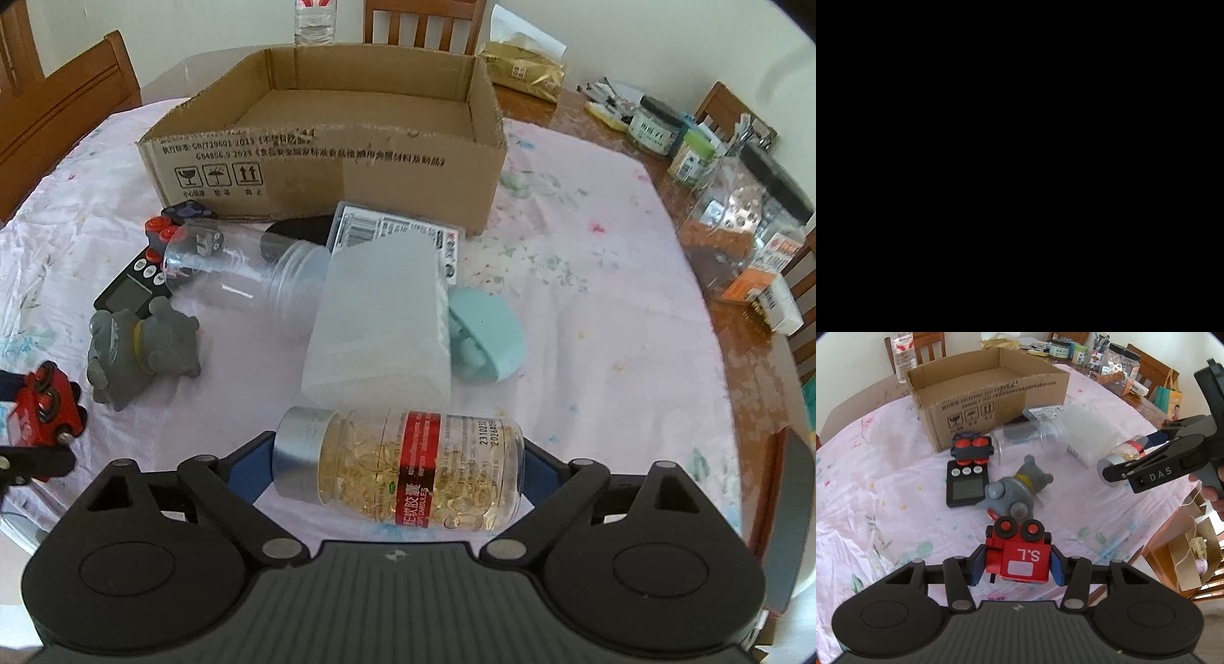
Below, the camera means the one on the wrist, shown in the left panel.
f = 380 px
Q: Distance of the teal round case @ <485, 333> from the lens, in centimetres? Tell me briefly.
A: Close to 19.6 cm.
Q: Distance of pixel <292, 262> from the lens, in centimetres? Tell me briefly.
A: Close to 17.3 cm.
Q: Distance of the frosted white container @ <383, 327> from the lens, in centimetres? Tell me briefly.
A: Close to 16.3 cm.
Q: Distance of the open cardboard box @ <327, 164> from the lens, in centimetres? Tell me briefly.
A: Close to 21.2 cm.
